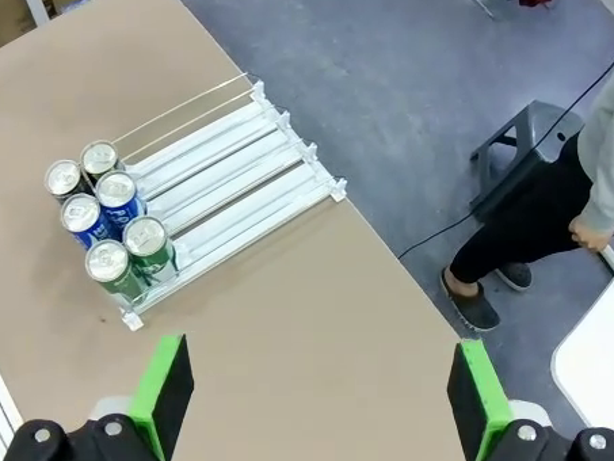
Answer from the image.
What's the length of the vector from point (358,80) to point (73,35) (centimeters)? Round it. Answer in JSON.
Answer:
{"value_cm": 134}
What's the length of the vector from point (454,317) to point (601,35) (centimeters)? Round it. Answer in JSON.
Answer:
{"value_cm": 201}
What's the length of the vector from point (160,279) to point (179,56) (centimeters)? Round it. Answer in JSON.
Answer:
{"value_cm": 43}
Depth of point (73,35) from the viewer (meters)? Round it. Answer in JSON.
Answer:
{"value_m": 0.84}
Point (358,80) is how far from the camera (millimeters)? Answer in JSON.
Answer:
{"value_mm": 1961}
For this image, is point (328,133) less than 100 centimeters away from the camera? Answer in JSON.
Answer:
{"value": false}
